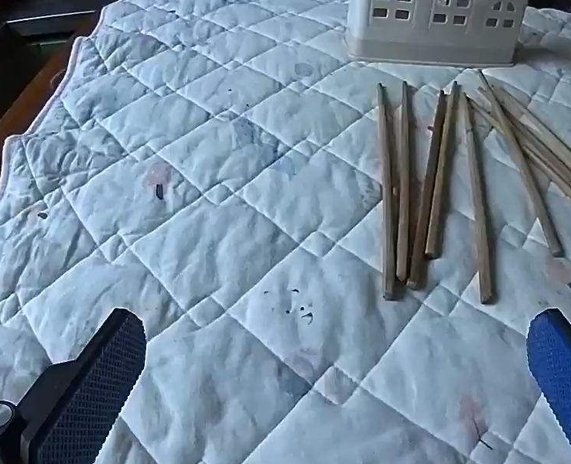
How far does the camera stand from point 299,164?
1.094ft

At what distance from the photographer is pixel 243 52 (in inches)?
18.32

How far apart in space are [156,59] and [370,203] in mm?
288

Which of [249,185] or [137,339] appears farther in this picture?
[249,185]

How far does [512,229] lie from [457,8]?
0.257 metres

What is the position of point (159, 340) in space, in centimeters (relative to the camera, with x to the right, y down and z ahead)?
(-6.4, 5.5, 23.2)

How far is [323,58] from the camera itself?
455mm

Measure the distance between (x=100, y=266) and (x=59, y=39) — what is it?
1.930 feet

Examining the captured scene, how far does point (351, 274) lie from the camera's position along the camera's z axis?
26.3 centimetres

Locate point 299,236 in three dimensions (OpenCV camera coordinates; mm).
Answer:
(9, 3, 286)

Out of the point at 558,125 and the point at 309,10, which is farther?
the point at 309,10

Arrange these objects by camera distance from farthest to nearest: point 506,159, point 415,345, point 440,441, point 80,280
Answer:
point 506,159, point 80,280, point 415,345, point 440,441

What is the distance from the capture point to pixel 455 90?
0.411 m

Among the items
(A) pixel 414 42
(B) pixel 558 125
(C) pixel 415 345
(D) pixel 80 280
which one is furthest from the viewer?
(A) pixel 414 42

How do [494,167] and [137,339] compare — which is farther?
[494,167]

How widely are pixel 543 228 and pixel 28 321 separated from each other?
32.2 centimetres

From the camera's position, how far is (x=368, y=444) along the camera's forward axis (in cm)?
19.4

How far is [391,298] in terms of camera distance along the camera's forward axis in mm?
250

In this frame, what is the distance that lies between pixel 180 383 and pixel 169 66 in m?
0.335

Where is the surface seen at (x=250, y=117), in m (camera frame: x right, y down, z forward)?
(-0.029, -0.092, 0.378)

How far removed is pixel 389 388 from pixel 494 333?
67mm

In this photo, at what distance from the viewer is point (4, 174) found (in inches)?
12.61

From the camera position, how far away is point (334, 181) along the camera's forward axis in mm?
320
